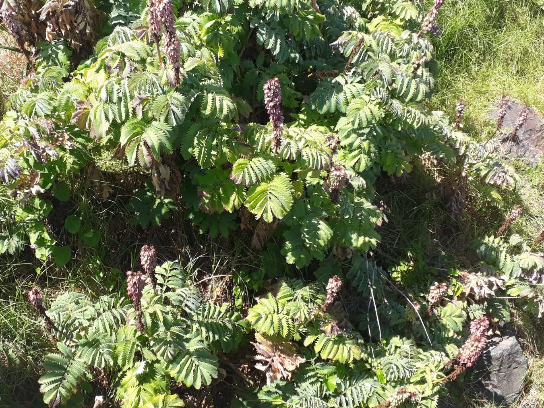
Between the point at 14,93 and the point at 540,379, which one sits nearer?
the point at 14,93

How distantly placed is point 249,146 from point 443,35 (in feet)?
9.08

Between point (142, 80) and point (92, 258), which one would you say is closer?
point (142, 80)

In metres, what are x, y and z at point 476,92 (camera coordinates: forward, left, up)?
(4.92, -1.60, 0.88)

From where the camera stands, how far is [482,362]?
3.80 m

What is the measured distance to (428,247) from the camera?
12.8 ft

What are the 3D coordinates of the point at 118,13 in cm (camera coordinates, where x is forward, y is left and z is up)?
(305, 78, 97)

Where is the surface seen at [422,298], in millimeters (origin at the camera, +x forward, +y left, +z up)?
(3587, -853, -537)

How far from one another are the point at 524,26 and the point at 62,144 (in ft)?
13.9

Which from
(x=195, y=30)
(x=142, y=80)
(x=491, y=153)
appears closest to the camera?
(x=142, y=80)

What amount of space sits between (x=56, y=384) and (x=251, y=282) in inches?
44.4

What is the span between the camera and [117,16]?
306 centimetres

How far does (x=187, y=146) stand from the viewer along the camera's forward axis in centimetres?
271

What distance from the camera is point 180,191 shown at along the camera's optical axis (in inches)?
122

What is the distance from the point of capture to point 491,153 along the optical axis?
382cm

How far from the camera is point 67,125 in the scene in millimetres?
2836

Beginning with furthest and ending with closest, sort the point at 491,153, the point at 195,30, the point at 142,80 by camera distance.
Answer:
1. the point at 491,153
2. the point at 195,30
3. the point at 142,80

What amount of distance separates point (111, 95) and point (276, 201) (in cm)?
82

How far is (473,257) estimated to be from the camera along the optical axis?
4.03 metres

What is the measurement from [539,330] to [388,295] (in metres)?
1.33

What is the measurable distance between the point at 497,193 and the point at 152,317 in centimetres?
247

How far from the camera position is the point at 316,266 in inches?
136

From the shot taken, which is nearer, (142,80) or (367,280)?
(142,80)
